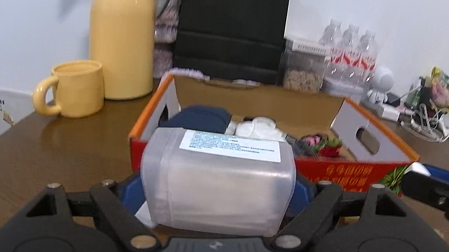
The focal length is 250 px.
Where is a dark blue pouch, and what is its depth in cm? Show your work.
Pixel: (198, 120)
Endpoints: (174, 115), (230, 121)
Size in pixels = √((230 − 174)² + (121 − 115)²) = 56 px
Physical size ≈ 7.6 cm
Distance = focal length × physical size ÷ size in pixels = 250 × 7.6 ÷ 56 = 33.9 cm
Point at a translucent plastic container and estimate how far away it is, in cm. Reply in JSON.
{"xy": [219, 180], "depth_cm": 11.2}
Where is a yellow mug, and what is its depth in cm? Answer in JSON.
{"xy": [79, 93], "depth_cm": 34.9}
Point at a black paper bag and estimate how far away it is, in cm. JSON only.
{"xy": [232, 22], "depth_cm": 54.4}
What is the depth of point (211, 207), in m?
0.12
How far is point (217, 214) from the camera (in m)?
0.12
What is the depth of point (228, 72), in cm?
58.2
